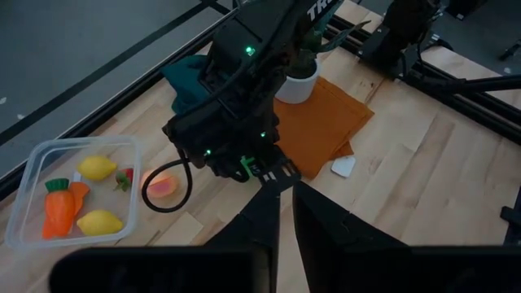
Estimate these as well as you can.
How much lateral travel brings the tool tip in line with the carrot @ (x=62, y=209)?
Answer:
left 32.6cm
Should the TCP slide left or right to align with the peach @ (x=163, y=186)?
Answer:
left
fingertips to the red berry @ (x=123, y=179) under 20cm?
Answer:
nope
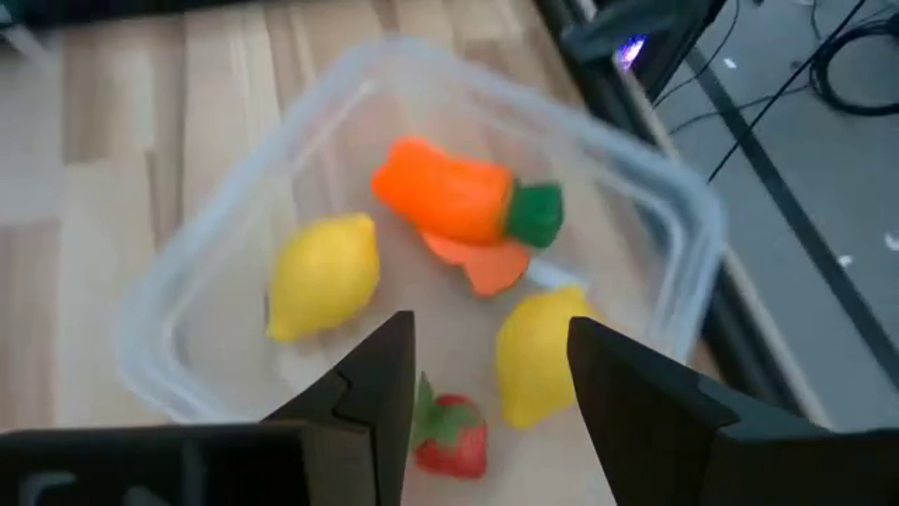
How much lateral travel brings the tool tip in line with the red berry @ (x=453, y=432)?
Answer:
left 0.8cm
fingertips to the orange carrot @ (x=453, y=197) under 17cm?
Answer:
yep
